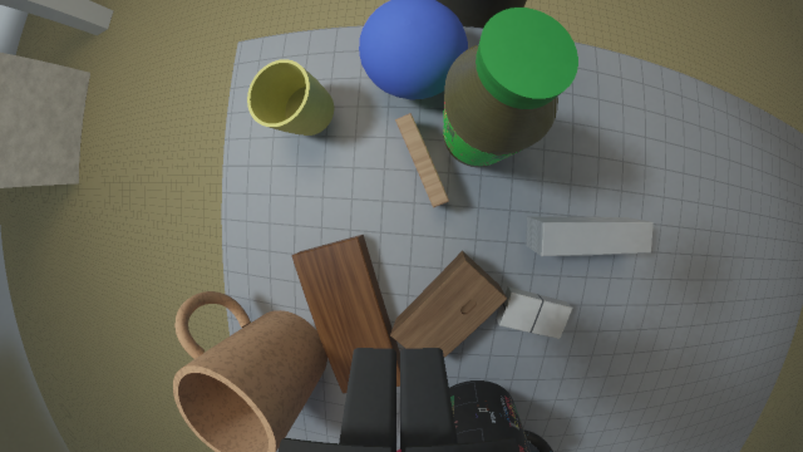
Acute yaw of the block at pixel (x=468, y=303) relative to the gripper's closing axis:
49 degrees
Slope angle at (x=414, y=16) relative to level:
9 degrees
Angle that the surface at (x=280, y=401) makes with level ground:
89 degrees
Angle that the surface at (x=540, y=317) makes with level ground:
0 degrees
